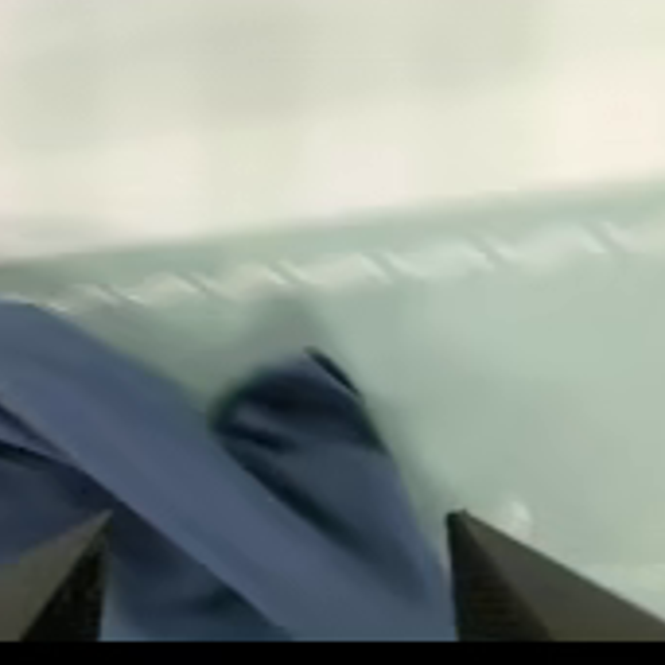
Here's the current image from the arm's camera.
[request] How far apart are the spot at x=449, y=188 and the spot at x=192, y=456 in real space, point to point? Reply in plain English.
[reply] Estimated: 0.131 m.
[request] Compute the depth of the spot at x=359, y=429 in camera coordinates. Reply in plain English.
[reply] 0.326 m, roughly.
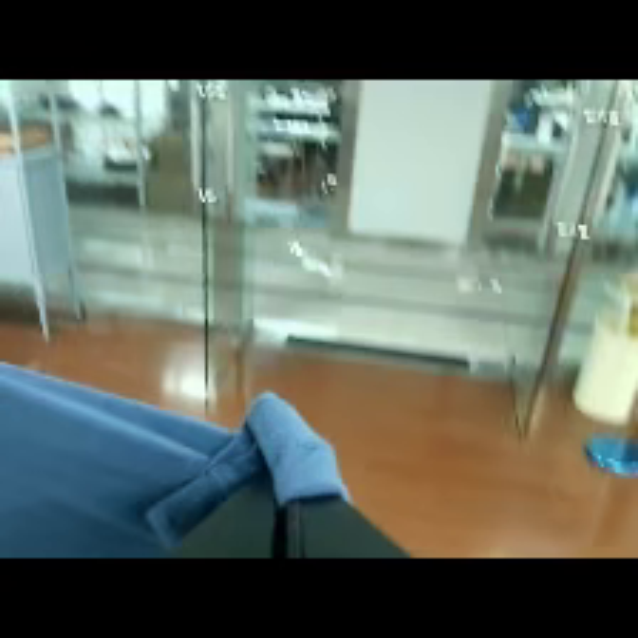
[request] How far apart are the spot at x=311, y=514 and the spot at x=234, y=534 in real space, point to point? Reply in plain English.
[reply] Estimated: 0.021 m.
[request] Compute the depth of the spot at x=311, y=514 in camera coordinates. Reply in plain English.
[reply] 0.153 m, roughly.
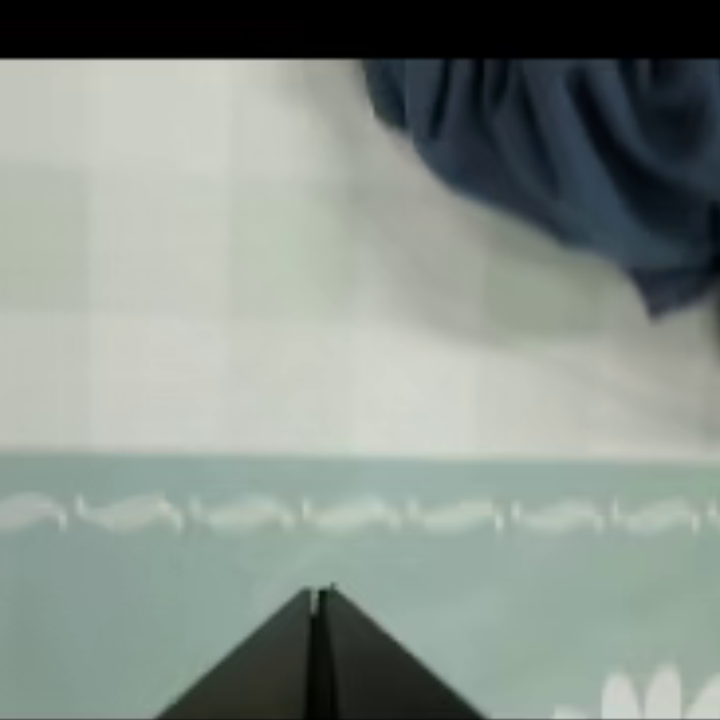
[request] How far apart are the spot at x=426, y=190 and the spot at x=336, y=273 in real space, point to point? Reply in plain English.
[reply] Estimated: 0.039 m.
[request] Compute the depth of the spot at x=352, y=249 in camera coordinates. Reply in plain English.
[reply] 0.295 m, roughly.
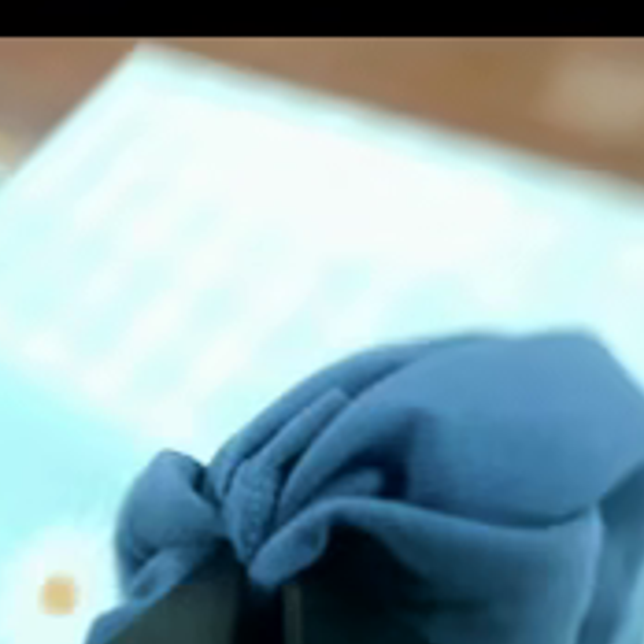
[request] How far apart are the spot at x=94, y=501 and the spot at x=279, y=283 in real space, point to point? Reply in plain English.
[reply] Estimated: 0.237 m.
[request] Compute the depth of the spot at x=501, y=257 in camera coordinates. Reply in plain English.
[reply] 0.687 m, roughly.
